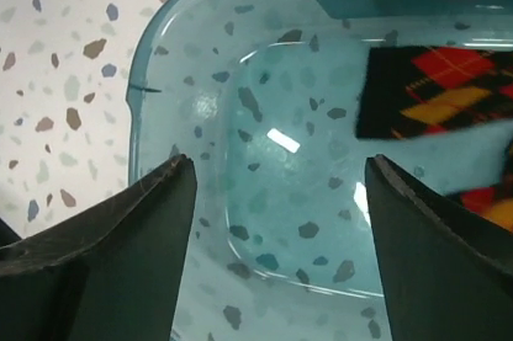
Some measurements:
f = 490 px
Operator: Estimate how much forward motion is left before the fingertips draw level with the blue tray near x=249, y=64. Measure in centimeters. Leave out the unit.
Robot: 18.7
Operator: How far to the side of the end effector does the blue tray lie? Measure in centimeters. Leave out the unit. Count right as positive.
Robot: -2.5
